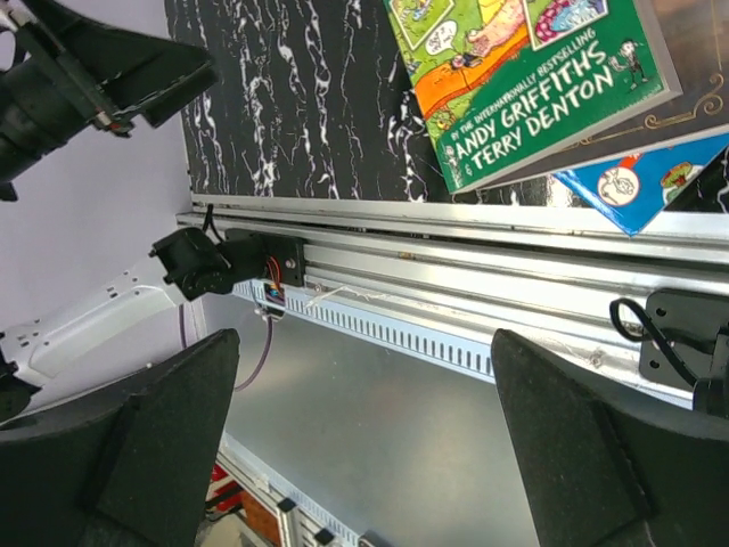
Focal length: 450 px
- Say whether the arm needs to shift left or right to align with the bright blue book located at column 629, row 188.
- Right
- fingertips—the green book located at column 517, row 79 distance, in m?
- 0.178 meters
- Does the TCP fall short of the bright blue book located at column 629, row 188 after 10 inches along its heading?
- No
